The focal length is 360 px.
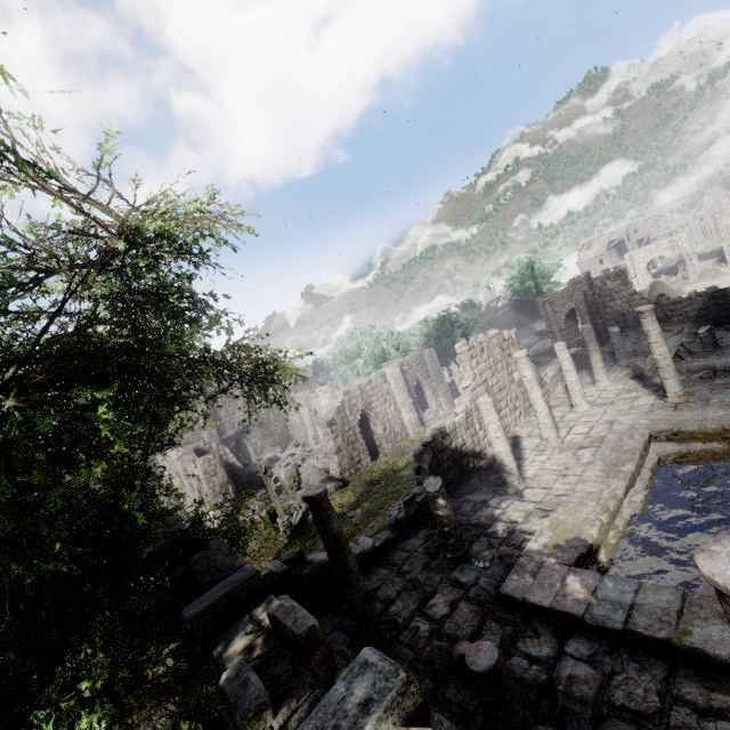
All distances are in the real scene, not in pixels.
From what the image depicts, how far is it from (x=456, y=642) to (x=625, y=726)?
10.4 feet

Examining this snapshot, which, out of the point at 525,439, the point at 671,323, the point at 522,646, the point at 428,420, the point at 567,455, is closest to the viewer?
the point at 522,646

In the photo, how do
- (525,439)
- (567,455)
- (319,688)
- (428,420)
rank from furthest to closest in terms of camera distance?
1. (428,420)
2. (525,439)
3. (567,455)
4. (319,688)

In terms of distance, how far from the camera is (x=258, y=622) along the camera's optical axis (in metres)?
3.54

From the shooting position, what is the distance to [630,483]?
415 inches

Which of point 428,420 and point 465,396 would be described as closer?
point 465,396

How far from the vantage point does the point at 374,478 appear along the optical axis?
78.3ft

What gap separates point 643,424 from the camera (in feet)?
42.5

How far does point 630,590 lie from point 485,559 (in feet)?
11.6

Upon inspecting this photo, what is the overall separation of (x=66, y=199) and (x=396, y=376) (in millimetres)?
27380

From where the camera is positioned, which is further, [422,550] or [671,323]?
[671,323]

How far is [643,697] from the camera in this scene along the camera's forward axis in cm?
559

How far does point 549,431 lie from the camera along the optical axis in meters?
14.6

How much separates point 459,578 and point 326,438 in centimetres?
1674

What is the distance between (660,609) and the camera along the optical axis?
6.43 meters

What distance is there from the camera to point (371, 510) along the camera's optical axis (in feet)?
63.4

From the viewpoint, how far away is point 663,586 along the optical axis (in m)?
6.83

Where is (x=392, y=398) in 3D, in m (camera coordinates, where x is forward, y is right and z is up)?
(29.48, 2.26, -2.72)

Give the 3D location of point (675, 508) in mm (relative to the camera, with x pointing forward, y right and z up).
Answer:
(9586, 8163, -3759)

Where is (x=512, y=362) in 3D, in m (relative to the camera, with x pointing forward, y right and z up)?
(18.83, 7.62, 0.15)

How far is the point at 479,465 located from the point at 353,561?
8800mm

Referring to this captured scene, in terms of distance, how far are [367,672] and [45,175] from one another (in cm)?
403

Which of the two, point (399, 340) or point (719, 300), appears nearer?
point (719, 300)
